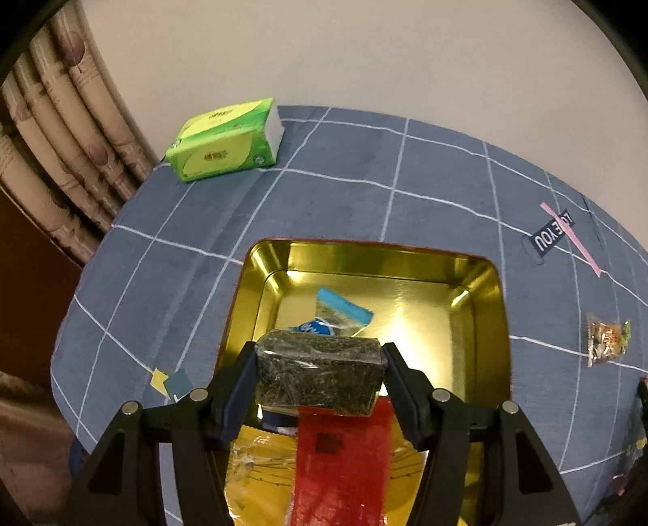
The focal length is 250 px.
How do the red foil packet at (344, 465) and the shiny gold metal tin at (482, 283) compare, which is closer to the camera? the red foil packet
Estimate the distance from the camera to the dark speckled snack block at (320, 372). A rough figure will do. 97mm
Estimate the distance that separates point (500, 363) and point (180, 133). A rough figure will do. 402mm
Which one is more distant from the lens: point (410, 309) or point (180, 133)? point (180, 133)
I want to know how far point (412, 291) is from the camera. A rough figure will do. 189mm
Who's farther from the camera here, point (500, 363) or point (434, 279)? point (434, 279)
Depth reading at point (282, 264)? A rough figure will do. 192mm
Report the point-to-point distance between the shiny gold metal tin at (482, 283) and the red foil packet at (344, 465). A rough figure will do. 153mm
